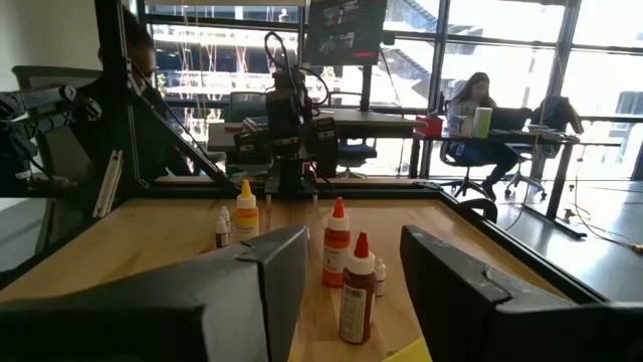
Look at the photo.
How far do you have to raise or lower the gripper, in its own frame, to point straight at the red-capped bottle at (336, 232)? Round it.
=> The TCP, moving up or down in gripper coordinates to center on the red-capped bottle at (336, 232), needs to go 6 inches down.
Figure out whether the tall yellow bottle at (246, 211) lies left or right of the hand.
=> The lateral correction needed for the tall yellow bottle at (246, 211) is to the left.
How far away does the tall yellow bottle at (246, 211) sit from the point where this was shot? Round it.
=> The tall yellow bottle at (246, 211) appears at a camera distance of 19 inches.
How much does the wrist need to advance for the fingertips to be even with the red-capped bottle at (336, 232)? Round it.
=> Measured along the approach axis, the fingertips are short of the red-capped bottle at (336, 232) by 11 inches.
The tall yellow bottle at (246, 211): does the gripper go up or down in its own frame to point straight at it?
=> In the gripper frame, pointing straight at the tall yellow bottle at (246, 211) requires the gripper to move down.
